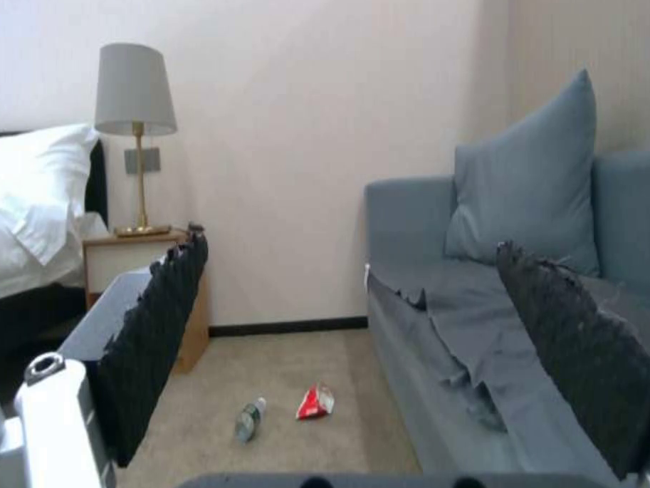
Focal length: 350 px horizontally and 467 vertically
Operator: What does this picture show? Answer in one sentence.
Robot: A room with part of a bed, a lamp on a nightstand, a blue-grey sofa with a cushion and cloth on it, and a bottle and a red packet on the floor, seen between two dark gripper jaws.
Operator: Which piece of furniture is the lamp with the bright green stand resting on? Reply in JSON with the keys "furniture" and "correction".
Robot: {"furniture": "nightstand", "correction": "The lamp's stand is gold, not bright green."}
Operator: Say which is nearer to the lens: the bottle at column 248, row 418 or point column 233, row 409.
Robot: The bottle at column 248, row 418
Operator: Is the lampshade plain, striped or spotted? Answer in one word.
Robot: Plain
